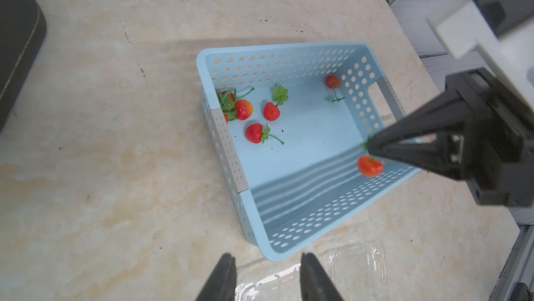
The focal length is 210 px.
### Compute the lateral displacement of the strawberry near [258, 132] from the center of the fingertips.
1 mm left

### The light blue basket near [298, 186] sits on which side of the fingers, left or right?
right

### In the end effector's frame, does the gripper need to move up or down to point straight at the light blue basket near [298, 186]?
down

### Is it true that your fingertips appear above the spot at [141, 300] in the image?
yes

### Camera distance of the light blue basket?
~299 mm

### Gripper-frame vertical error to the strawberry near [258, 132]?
36 mm down

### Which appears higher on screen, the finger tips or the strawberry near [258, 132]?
the strawberry near [258, 132]

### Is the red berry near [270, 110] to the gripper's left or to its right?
right

